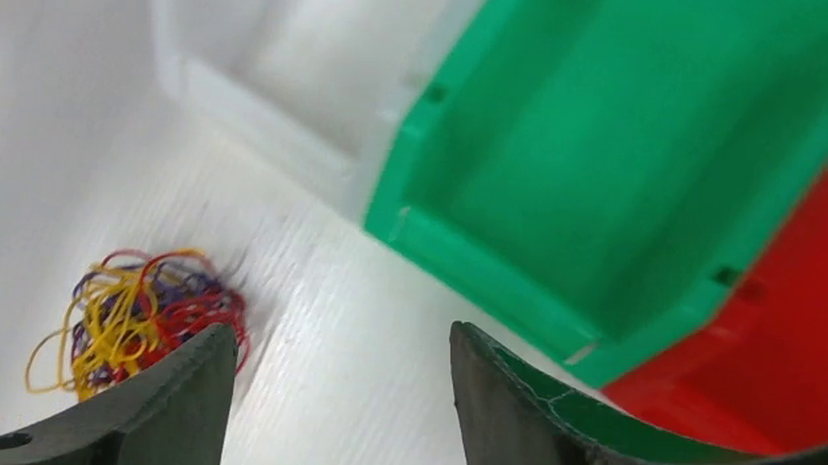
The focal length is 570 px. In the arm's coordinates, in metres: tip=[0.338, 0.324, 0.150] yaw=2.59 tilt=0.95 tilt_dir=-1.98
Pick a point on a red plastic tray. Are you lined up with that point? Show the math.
Red plastic tray: pixel (787, 378)
Going straight down, the gripper lands at: (395, 316)
Offset right in the picture ≈ 0.172 m
Offset up in the picture ≈ -0.026 m
Picture right, in the arm's axes = (cos(yaw), sin(yaw)) = (cos(2.59), sin(2.59)) = (-0.852, 0.524)
Picture up, in the arm's axes = (-sin(yaw), cos(yaw)) = (-0.524, -0.852)
Move = offset right * picture right + offset up * picture up = 0.172 * (-0.852, 0.524) + (-0.026) * (-0.524, -0.852) = (-0.133, 0.112) m
Goal = tip + move = (0.338, 0.324) + (-0.133, 0.112) = (0.205, 0.436) m
Length of the move = sqrt((-0.133)^2 + 0.112^2) = 0.174 m
Lined up (within 0.02 m)? 0.174 >= 0.02, so no
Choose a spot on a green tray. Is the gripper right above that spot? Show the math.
Green tray: pixel (663, 77)
Going straight down, the gripper lands at: (395, 316)
Offset right in the picture ≈ 0.123 m
Offset up in the picture ≈ 0.110 m
Picture right, in the arm's axes = (cos(yaw), sin(yaw)) = (cos(2.59), sin(2.59)) = (-0.852, 0.524)
Picture up, in the arm's axes = (-sin(yaw), cos(yaw)) = (-0.524, -0.852)
Move = offset right * picture right + offset up * picture up = 0.123 * (-0.852, 0.524) + 0.110 * (-0.524, -0.852) = (-0.162, -0.029) m
Goal = tip + move = (0.338, 0.324) + (-0.162, -0.029) = (0.176, 0.295) m
Length of the move = sqrt((-0.162)^2 + (-0.029)^2) = 0.165 m
Lined up (within 0.02 m)? 0.165 >= 0.02, so no
